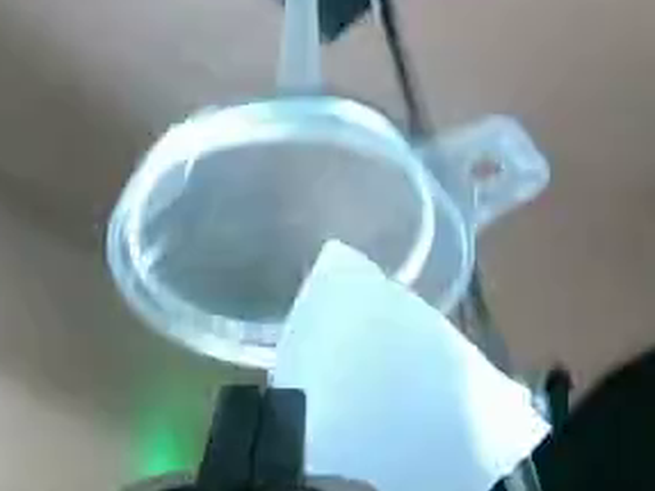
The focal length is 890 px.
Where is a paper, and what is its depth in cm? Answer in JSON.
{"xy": [416, 416], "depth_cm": 17.1}
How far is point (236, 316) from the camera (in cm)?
23.5
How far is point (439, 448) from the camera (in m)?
0.17
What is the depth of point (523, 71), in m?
0.59
